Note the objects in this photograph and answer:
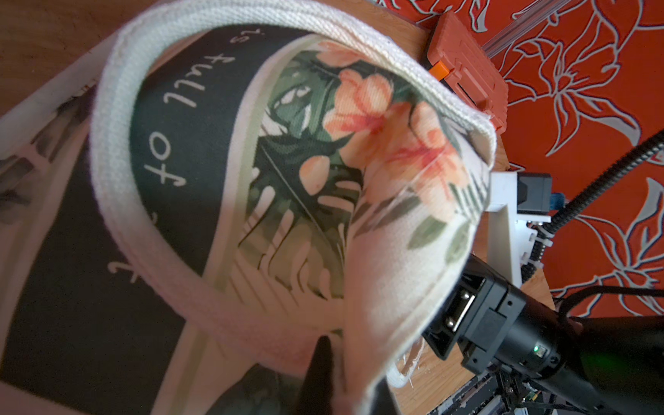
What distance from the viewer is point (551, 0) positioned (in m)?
0.66

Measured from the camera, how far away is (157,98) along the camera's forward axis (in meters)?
0.11

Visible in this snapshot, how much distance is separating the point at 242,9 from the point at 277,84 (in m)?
0.04

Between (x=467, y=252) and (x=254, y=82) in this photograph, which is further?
(x=254, y=82)

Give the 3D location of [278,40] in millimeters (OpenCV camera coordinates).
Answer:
(-26, -76, 126)

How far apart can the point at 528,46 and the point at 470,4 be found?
0.776 ft

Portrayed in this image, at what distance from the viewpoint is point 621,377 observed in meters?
0.16

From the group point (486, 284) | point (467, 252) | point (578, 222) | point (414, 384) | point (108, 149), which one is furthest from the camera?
point (578, 222)

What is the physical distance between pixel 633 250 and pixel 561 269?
0.15 metres

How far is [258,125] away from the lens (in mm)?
127

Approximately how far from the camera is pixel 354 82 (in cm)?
12.8

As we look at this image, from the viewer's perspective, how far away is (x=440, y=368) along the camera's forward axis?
399mm

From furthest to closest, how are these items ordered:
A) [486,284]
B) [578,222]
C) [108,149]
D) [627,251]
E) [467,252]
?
[578,222] > [627,251] > [486,284] > [108,149] > [467,252]

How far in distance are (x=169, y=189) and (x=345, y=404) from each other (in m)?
0.10

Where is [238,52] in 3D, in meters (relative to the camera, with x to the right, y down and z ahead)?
(-0.045, -0.071, 0.126)

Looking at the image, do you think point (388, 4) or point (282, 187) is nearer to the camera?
point (282, 187)

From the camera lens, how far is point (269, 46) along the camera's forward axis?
0.13 metres

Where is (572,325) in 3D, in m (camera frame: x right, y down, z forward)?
(0.191, 0.088, 0.199)

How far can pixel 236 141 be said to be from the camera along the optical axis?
0.12 meters

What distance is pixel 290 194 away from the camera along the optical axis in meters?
0.13

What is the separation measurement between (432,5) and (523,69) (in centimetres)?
35.1

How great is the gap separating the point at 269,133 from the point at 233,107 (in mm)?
19

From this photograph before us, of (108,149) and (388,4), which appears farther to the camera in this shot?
(388,4)
